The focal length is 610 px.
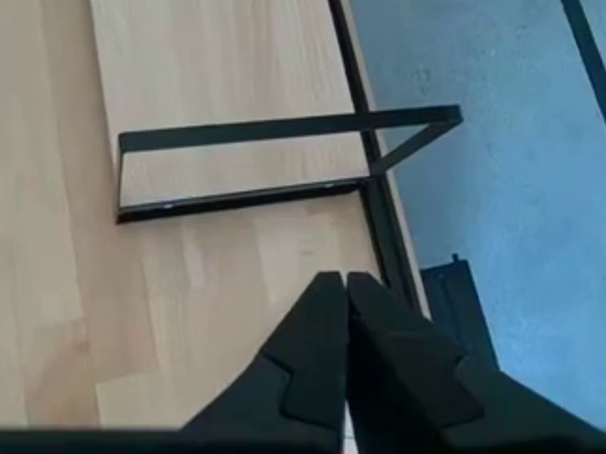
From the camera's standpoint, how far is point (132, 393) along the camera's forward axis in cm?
44.3

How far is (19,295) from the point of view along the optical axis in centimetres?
43.3

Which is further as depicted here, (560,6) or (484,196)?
(560,6)

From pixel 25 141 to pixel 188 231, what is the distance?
144 mm

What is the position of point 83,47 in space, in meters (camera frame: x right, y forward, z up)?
(-0.182, 0.486, 0.148)

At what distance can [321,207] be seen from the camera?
0.518 metres

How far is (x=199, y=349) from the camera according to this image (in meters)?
0.464

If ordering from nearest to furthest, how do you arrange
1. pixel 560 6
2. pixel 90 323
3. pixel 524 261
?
pixel 90 323 < pixel 524 261 < pixel 560 6

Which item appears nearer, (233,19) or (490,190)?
(233,19)

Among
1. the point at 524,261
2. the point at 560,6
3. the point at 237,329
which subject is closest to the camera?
the point at 237,329

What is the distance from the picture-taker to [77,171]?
0.464m

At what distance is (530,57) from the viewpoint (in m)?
1.759

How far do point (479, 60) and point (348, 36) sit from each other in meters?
1.283

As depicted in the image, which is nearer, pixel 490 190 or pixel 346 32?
pixel 346 32

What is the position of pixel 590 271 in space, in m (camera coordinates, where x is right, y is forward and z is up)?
(0.760, 1.652, -0.115)

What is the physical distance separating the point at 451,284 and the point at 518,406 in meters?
0.924

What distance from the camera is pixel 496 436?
0.056 meters

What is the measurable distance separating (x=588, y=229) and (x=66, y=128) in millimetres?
1546

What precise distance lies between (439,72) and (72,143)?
1356 millimetres

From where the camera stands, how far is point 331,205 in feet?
1.712

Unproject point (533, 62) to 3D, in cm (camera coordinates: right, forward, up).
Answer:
(66.5, 176.0, 47.6)

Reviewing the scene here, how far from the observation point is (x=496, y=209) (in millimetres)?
1609

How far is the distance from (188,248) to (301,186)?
0.332ft
